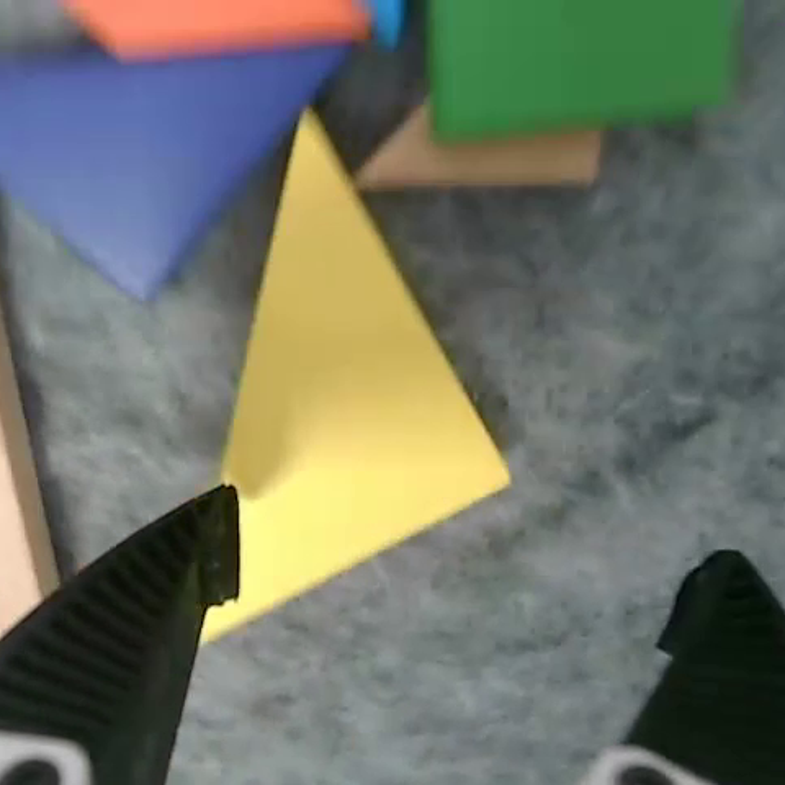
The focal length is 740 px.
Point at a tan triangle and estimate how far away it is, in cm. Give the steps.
Pixel: (409, 159)
Endpoints: (381, 147), (601, 142)
Size in the image = sqrt((601 - 381)**2 + (147 - 142)**2) = 220 px
Actual size ~ 3.1 cm
Depth = focal length * actual size / size in the image = 740 * 3.1 / 220 = 10.4 cm
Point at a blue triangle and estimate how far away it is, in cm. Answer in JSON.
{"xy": [126, 154], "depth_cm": 10.8}
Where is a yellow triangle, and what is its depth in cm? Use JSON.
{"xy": [362, 442], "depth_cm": 12.9}
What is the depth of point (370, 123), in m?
0.113
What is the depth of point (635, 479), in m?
0.134
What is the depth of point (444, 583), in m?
0.145
